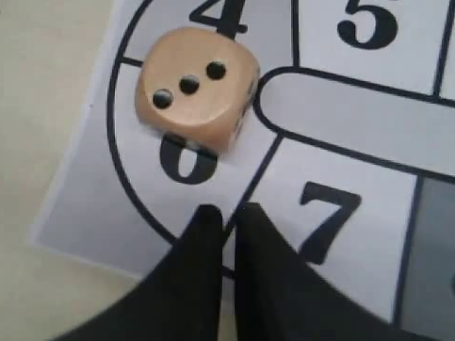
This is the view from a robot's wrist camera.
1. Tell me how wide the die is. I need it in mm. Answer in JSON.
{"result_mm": 31}
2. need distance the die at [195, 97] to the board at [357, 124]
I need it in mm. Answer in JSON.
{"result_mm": 55}
